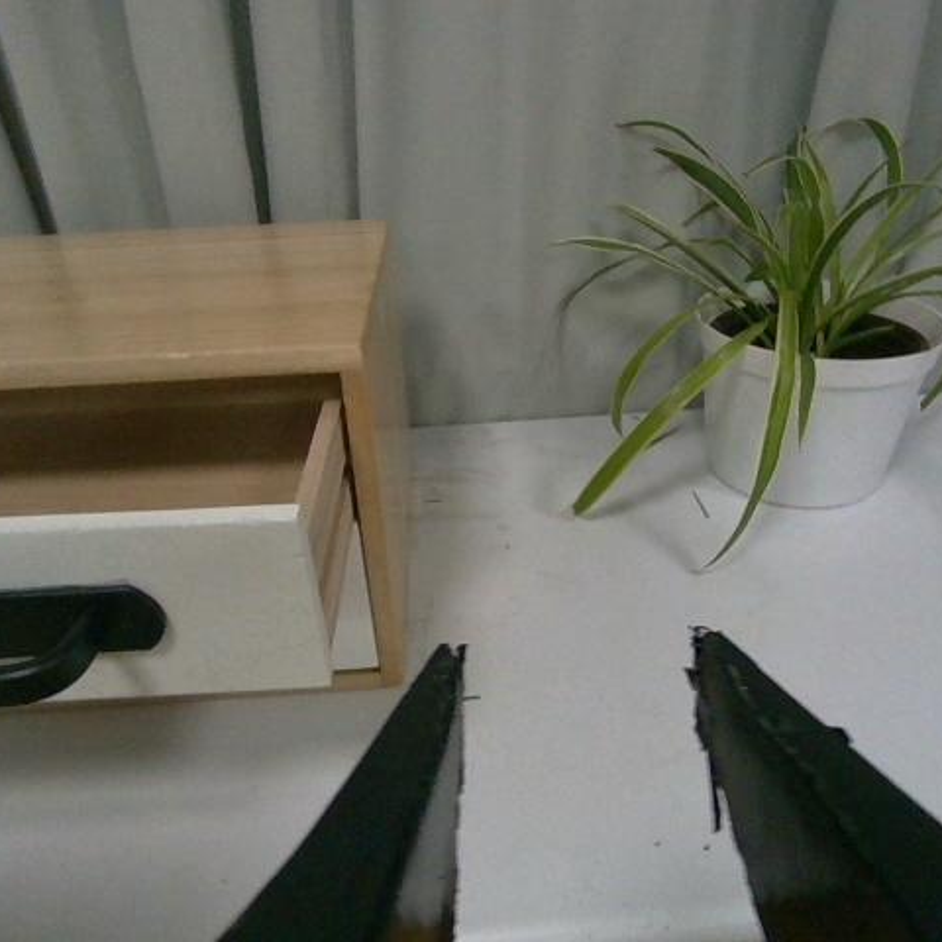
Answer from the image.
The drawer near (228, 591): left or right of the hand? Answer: left
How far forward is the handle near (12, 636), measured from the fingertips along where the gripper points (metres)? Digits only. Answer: 0.123
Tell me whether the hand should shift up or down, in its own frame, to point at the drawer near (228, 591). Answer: down
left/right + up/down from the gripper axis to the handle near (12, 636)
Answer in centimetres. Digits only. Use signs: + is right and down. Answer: (-16.6, 10.6)
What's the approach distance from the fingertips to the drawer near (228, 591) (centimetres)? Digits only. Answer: 12.9
